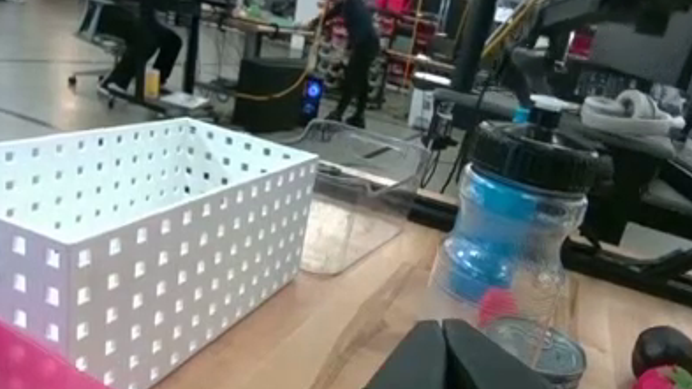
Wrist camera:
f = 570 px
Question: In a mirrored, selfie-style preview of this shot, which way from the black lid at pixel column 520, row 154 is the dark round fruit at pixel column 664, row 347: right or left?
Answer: left

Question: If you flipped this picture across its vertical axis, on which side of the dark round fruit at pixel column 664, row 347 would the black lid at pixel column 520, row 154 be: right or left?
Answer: right

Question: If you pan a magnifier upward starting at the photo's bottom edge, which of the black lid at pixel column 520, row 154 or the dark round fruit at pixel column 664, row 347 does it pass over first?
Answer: the dark round fruit

